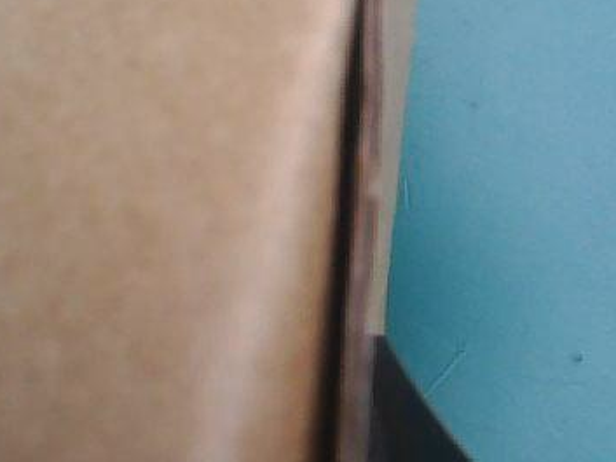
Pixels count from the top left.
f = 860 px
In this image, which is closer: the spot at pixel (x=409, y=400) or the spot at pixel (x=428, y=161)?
The spot at pixel (x=409, y=400)
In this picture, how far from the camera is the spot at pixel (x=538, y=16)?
Approx. 28.1 cm
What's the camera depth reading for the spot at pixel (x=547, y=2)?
Approx. 28.1 cm
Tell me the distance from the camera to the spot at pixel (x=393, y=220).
Approx. 28.6 cm
